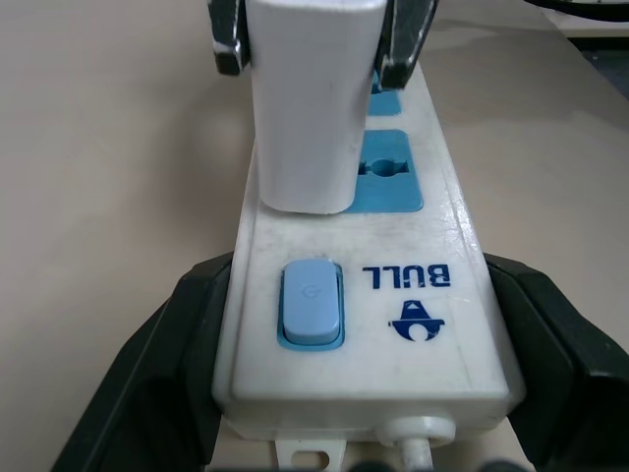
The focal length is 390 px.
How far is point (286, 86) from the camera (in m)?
0.07
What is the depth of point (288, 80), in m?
0.07
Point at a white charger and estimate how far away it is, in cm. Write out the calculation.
Position in the image: (312, 108)
Edge pixels: (254, 107), (367, 107)
Size in the image = 367 − 254 = 113 px
Actual size ≈ 2.2 cm
Depth = focal length × actual size ÷ size in the image = 390 × 2.2 ÷ 113 = 7.6 cm
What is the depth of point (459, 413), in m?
0.07
